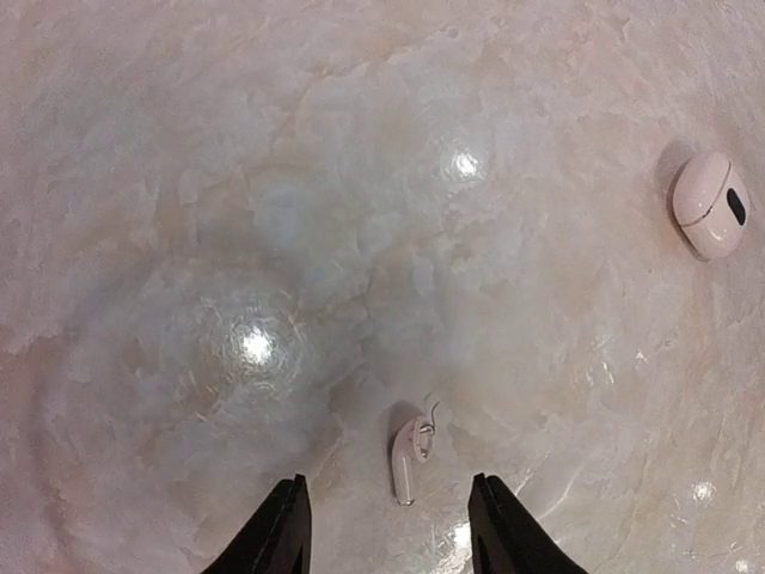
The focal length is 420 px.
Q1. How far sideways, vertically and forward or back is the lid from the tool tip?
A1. right by 0.150 metres; up by 0.068 metres; forward by 0.097 metres

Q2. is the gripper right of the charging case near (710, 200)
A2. no

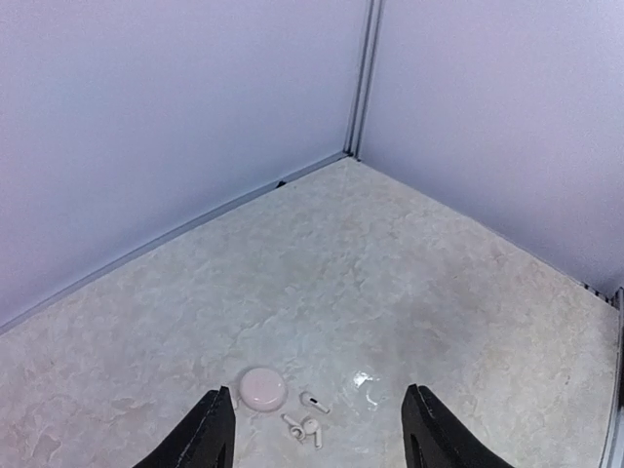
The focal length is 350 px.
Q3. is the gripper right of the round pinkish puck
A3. yes

